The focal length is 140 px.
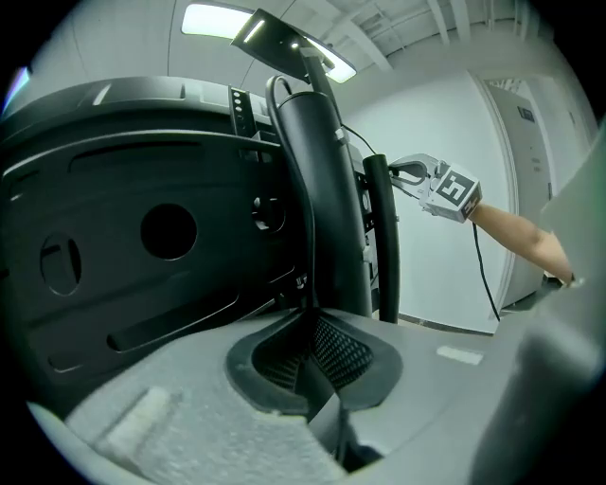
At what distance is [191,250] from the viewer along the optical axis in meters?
0.064

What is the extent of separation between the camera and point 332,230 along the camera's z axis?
108 millimetres

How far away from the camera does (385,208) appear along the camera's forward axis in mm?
251

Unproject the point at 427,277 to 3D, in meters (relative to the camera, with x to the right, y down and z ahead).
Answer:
(1.151, 0.346, 1.086)

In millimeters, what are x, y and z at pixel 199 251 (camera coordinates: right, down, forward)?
(-57, 6, 67)

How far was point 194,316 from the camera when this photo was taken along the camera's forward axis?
0.206 ft

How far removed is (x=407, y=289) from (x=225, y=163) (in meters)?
1.713

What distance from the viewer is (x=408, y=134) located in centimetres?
90.4

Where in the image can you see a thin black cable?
[311, 238]

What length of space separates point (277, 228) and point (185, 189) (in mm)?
73

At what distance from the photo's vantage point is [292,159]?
4.22 inches

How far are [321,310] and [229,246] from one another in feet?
0.250

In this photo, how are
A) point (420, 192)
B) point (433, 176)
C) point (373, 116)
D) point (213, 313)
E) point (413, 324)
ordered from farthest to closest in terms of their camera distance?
point (413, 324)
point (373, 116)
point (420, 192)
point (433, 176)
point (213, 313)

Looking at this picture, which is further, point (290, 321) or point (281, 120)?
point (281, 120)

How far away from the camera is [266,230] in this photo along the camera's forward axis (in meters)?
0.114

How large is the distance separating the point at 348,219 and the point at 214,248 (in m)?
0.094

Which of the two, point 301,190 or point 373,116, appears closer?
point 301,190

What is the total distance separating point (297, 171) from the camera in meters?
0.108
